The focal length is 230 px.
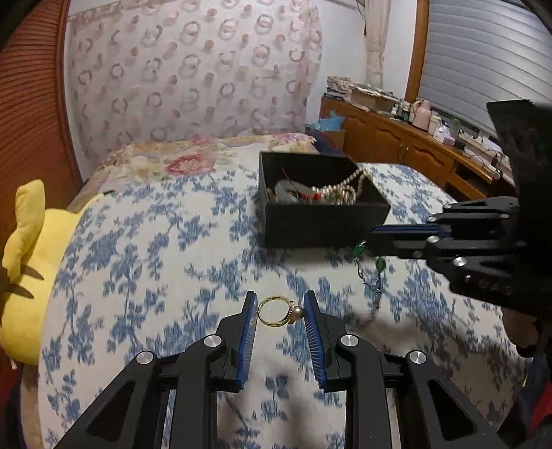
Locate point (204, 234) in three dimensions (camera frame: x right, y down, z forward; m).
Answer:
(-0.078, 0.010, 0.242)

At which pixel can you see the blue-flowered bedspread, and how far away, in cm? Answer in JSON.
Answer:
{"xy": [171, 256], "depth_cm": 21.3}

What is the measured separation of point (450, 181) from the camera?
41.71 inches

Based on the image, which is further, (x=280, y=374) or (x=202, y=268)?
(x=202, y=268)

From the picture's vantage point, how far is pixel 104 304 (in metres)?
0.157

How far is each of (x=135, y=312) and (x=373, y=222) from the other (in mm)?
245

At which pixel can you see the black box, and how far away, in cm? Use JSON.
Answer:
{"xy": [318, 226], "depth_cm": 21.8}

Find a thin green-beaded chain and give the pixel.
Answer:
(370, 263)

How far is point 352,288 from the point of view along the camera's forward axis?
0.197m

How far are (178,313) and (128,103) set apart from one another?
2.077 metres

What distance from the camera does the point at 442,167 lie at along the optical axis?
1.092m

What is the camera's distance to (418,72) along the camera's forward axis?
4.501ft

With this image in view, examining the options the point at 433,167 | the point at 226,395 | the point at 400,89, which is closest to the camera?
the point at 226,395

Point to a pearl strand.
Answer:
[341,189]

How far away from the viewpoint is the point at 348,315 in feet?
0.575

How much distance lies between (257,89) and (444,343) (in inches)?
86.14

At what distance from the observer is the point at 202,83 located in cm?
162.0

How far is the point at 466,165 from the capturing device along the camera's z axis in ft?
3.050

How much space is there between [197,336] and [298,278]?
10.4 centimetres

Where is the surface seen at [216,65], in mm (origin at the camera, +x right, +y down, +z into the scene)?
(-519, -1379, 1564)

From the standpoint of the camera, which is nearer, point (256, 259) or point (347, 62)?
point (256, 259)
